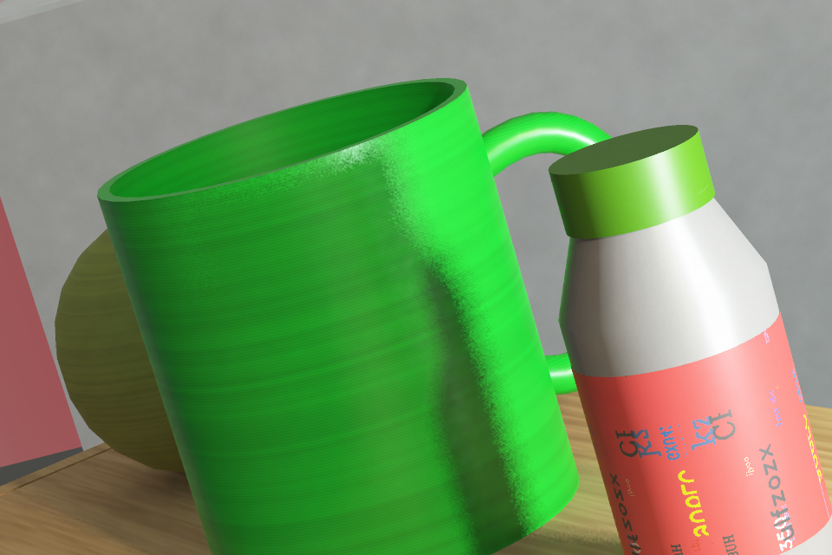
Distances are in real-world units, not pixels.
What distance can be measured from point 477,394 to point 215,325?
6.1 cm

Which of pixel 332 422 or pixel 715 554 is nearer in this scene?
pixel 715 554

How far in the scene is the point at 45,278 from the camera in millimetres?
2007

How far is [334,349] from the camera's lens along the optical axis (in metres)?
0.597

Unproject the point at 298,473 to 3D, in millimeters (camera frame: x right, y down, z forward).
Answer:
(-27, 44, 606)

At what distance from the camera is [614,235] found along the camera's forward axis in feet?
1.671

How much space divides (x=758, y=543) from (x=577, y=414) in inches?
7.47

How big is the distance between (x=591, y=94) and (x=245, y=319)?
1.353 metres

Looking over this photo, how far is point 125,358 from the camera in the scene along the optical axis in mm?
713

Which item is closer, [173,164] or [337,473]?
[337,473]

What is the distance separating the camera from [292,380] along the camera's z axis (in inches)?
23.60

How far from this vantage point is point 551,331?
198.0 centimetres

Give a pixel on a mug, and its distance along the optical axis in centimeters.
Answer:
[350,325], 59.6 centimeters

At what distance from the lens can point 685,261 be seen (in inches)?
19.98

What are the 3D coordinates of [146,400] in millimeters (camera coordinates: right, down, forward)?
(-72, 33, 714)

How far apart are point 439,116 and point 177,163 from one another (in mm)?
87

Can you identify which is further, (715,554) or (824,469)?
(824,469)

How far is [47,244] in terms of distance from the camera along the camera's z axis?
6.562 ft
